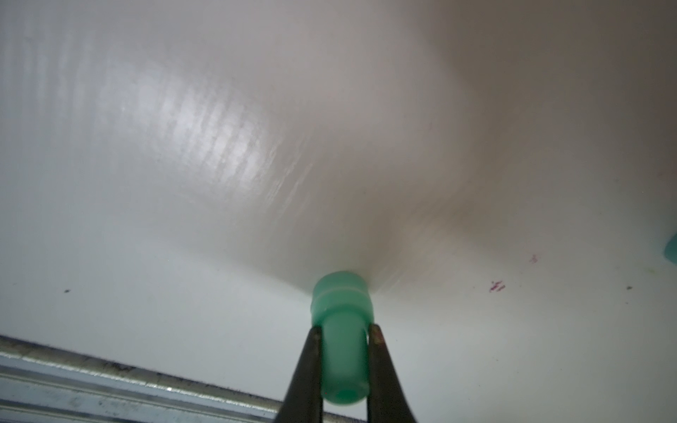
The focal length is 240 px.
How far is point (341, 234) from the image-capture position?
9.2 centimetres

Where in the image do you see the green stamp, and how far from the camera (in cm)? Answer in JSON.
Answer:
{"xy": [341, 311], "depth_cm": 8.7}

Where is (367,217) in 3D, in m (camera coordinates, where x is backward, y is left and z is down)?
(-0.090, -0.009, 0.004)

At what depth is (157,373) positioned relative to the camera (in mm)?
118

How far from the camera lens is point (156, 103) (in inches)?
2.52

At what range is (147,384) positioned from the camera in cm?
12.0

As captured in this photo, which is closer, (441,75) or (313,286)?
(441,75)

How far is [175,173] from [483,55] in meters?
0.098

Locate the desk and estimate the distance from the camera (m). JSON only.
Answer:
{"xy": [146, 256], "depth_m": 0.086}

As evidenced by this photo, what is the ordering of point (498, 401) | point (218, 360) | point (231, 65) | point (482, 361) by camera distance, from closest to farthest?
point (231, 65), point (218, 360), point (482, 361), point (498, 401)

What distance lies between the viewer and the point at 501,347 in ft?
0.478

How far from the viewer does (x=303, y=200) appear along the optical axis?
0.273ft

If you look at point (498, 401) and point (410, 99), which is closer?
point (410, 99)

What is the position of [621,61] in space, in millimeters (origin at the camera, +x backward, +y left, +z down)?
(-75, -87, -43)

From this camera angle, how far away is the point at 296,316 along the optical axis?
11.0cm

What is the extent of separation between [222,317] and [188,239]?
0.041 m

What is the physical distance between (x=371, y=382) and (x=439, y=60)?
0.086 meters

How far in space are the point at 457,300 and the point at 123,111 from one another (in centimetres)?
14.7

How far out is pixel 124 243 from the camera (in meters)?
0.082
